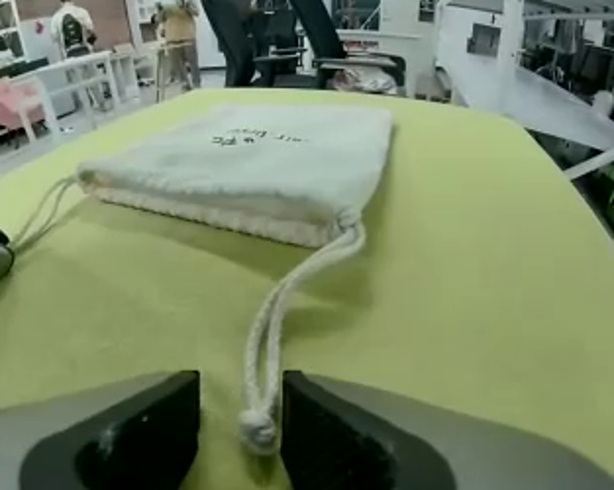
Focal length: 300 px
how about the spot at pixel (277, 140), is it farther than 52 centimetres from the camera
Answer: nope
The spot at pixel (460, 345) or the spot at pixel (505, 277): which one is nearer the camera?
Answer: spot at pixel (460, 345)
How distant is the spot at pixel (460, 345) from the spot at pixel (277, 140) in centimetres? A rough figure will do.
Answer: 23
